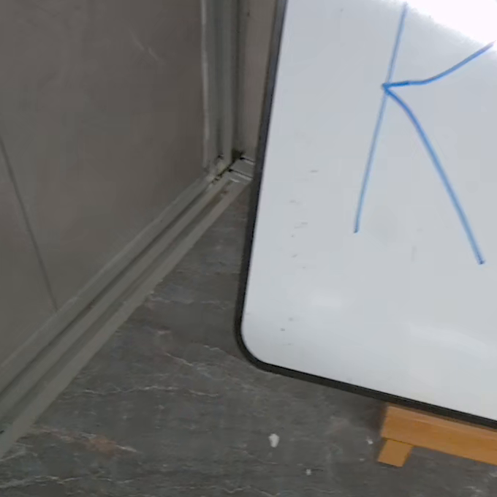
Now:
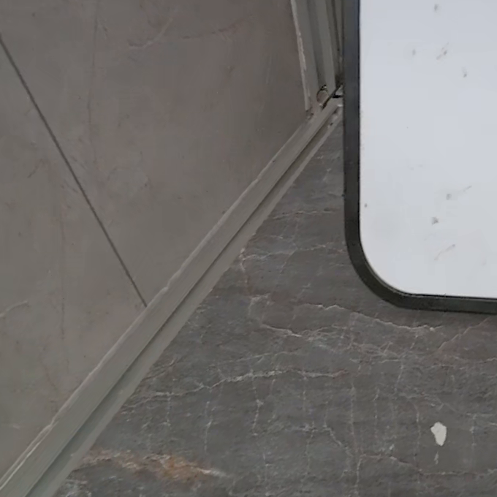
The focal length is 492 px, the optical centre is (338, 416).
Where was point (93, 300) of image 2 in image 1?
[20, 304]
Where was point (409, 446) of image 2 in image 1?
[255, 445]
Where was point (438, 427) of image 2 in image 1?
[273, 436]
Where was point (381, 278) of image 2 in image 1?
[250, 352]
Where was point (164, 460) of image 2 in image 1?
[91, 437]
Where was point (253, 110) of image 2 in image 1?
[162, 168]
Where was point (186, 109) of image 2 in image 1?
[113, 167]
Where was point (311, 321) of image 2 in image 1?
[200, 355]
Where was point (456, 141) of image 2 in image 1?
[296, 296]
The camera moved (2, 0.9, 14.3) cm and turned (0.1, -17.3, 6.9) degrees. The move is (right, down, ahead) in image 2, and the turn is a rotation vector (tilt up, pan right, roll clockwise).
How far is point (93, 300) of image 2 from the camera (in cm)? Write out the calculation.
Match in image 1: (20, 304)
Lens distortion: small, but non-square pixels can throw off triangulation
Depth by eye ≈ 31.2 cm
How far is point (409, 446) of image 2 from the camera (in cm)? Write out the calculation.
Match in image 1: (255, 445)
Lens distortion: small
Without the rotation = (255, 445) rotated by (-0.1, 17.3, -6.9) degrees = (409, 446)
Shift in x = 409 − 409 = 0 px, too small to triangulate
Depth by eye ≈ 20.3 cm
